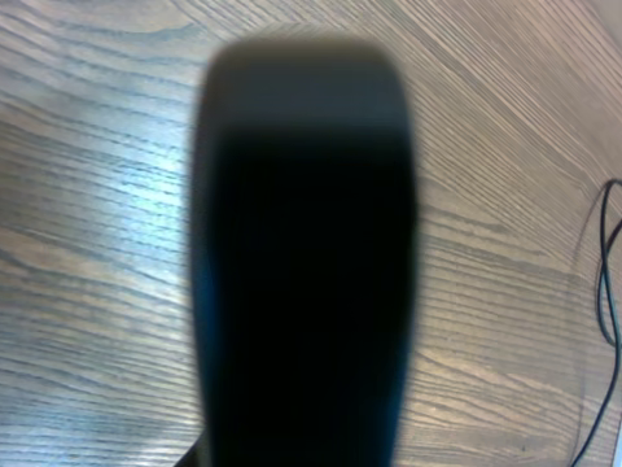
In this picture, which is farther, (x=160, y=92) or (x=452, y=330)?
(x=452, y=330)

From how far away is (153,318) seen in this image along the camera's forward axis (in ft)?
0.659

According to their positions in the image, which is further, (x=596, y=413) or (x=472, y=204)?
(x=596, y=413)

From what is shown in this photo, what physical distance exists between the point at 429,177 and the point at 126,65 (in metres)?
0.211

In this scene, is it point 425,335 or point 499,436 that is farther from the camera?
point 499,436

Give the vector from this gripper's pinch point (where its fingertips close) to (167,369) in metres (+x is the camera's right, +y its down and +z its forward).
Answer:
(-0.066, 0.034, 0.112)

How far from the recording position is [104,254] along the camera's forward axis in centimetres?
18.6

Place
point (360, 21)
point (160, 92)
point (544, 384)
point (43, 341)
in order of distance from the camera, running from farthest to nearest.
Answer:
point (544, 384), point (360, 21), point (160, 92), point (43, 341)

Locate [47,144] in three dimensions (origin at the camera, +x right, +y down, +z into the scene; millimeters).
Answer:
(-110, -37, 170)

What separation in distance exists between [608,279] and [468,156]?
0.287 meters

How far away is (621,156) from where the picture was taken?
0.493m

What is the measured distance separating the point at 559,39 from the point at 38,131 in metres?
0.434

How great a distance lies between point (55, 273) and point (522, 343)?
38.9cm

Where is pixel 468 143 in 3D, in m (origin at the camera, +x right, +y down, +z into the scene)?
(0.121, -0.070, 0.332)

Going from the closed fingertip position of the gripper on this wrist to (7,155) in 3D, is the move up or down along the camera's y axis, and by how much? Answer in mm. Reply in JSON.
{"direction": "up", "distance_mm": 65}

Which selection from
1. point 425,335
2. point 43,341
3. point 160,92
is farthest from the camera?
point 425,335

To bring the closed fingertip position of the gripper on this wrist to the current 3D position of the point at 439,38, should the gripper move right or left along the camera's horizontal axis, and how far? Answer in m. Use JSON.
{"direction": "right", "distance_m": 0.097}

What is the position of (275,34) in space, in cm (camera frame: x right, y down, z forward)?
(-2.0, -10.8, 22.7)

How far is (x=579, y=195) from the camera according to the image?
1.454ft

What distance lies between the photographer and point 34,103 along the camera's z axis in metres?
0.166

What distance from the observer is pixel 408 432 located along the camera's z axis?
0.080m

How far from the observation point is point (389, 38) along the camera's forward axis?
0.276 meters

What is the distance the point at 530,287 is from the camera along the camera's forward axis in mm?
401

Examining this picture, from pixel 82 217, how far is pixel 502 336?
13.72 inches

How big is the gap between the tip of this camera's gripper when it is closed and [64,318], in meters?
0.132

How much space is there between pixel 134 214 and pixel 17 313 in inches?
2.46

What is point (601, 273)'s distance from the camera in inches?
19.02
